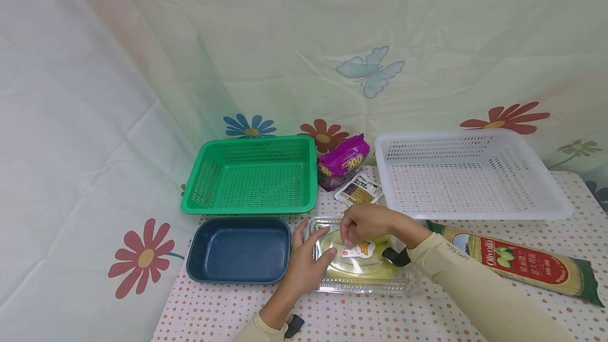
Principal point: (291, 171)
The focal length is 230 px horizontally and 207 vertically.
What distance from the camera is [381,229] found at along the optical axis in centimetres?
39.2

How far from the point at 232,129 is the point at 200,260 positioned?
0.403 meters

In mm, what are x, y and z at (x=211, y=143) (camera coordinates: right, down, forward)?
(-254, -99, 715)

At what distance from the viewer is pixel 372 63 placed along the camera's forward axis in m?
0.418

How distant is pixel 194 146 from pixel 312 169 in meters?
0.362

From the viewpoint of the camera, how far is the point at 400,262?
408 millimetres

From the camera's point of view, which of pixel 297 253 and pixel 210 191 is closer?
pixel 297 253

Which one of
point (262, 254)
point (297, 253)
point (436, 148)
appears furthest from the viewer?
point (436, 148)

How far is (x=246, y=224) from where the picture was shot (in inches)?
24.25

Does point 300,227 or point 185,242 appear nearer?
point 300,227

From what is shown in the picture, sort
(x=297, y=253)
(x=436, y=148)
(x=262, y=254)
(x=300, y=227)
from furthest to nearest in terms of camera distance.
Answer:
1. (x=436, y=148)
2. (x=262, y=254)
3. (x=300, y=227)
4. (x=297, y=253)

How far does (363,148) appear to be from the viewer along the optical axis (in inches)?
22.36

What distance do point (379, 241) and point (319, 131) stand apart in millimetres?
349

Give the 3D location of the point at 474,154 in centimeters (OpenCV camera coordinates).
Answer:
(51.1, -5.5, 63.1)

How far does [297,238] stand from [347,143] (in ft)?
0.912

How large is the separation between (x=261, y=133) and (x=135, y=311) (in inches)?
21.44

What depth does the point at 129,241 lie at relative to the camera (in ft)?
1.502

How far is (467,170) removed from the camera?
62.9cm

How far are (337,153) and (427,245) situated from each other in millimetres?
286

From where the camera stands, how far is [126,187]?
0.440 meters

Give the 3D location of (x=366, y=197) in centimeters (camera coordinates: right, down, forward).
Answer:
(20.3, 7.6, 61.1)

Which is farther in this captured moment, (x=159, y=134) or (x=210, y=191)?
(x=210, y=191)

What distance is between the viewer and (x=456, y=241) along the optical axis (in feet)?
1.680
